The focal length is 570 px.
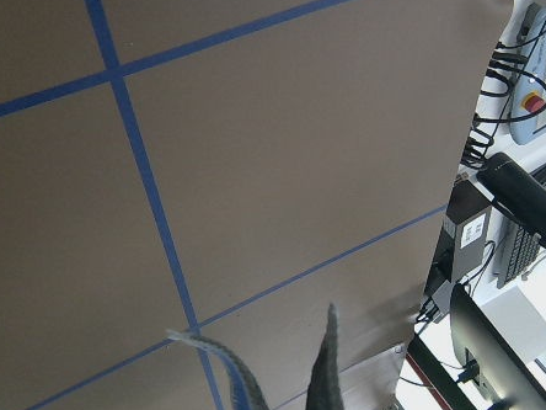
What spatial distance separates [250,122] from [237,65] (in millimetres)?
66

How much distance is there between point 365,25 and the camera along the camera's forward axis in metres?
0.502

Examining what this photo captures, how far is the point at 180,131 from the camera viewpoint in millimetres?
487

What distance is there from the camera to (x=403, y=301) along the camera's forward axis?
1.012 meters

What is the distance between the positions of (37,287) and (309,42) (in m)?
0.331

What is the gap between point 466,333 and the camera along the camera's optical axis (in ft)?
3.427

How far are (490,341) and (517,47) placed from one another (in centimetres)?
48.2

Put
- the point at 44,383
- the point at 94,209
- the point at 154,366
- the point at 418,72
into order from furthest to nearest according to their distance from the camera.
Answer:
1. the point at 154,366
2. the point at 44,383
3. the point at 418,72
4. the point at 94,209

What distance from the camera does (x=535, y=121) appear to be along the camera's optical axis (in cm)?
94.8

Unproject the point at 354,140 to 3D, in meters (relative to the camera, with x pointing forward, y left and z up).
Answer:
(0.614, -0.089, 0.069)

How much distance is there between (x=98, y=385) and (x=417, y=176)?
0.469m

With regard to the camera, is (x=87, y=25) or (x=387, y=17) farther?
(x=387, y=17)

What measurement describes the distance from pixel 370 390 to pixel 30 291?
3.022 feet

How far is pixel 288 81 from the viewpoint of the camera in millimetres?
507

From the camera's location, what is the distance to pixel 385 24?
0.513 m

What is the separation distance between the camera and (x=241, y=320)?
772 mm

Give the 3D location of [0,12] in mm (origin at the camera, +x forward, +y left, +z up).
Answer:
(351, 166, 117)

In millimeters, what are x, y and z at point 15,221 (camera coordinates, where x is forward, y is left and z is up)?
(471, 207, -12)

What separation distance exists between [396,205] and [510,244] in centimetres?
70.8

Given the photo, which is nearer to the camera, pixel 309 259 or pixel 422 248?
pixel 309 259

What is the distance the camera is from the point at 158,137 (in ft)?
1.577

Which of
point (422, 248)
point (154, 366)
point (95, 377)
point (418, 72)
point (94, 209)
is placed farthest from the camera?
point (422, 248)

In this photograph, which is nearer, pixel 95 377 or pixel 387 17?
pixel 387 17
